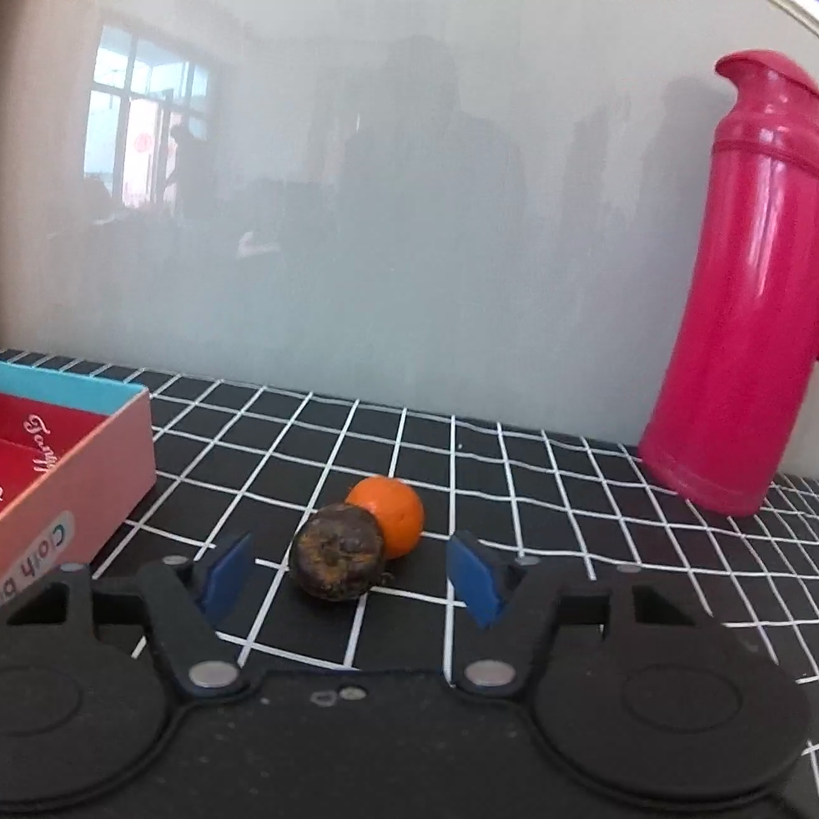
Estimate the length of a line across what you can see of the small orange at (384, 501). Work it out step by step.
Real size ≈ 3.9 cm
Opposite edges: (367, 477), (415, 546)
Apparent size = √((415 - 367)² + (546 - 477)²) = 84 px
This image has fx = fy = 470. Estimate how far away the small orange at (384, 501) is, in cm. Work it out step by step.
Distance = focal length · real size / apparent size = 470 · 3.9 / 84 = 21.8 cm
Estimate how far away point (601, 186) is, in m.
0.31
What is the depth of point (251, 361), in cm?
41.6
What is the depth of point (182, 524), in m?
0.22
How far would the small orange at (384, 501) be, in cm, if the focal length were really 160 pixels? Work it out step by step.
Distance = focal length · real size / apparent size = 160 · 3.9 / 84 = 7.4 cm
